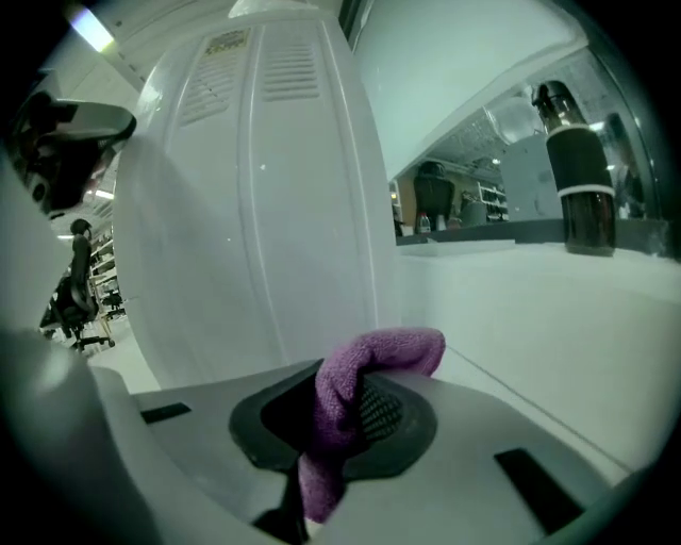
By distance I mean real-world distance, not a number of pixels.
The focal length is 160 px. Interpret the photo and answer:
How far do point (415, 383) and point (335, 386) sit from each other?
4.1cm

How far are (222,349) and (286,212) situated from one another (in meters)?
0.127

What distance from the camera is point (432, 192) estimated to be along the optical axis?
127.6 cm

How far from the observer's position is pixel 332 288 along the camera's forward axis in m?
0.121

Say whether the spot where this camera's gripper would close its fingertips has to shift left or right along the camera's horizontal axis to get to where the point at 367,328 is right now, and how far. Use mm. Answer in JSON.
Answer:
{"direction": "right", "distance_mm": 30}

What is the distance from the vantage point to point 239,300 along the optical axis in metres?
0.110

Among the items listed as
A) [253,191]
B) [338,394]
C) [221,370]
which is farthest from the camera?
[221,370]

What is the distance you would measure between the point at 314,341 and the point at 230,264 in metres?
0.089

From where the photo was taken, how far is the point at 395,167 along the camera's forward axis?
2.314 ft

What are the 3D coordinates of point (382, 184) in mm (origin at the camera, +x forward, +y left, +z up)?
(117, -34, 76)

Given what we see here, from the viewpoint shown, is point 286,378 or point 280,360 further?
point 280,360

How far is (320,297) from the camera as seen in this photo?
0.121 m

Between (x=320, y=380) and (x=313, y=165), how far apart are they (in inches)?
5.66

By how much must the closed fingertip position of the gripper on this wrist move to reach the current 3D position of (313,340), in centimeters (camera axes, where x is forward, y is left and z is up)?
(1.8, 1.5, 0.3)

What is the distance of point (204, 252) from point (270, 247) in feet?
0.174

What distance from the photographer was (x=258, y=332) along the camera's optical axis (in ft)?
0.378

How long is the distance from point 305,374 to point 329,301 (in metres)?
0.055

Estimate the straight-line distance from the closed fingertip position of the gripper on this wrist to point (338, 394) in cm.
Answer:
3.3

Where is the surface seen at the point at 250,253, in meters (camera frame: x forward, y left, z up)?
(0.107, 0.065, 0.017)

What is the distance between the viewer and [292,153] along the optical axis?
10.1cm

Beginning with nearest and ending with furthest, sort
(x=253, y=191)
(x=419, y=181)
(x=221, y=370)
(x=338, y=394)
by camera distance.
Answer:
1. (x=338, y=394)
2. (x=253, y=191)
3. (x=221, y=370)
4. (x=419, y=181)

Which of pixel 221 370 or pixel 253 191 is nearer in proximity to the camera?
pixel 253 191

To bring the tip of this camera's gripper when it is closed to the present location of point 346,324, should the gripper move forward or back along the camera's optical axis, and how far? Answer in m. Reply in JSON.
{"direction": "forward", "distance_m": 0.021}

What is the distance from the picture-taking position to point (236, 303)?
10.9 centimetres

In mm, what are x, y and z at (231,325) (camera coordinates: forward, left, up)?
(112, 88, -38)

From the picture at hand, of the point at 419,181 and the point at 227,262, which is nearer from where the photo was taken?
the point at 227,262

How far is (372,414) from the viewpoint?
7.0 centimetres
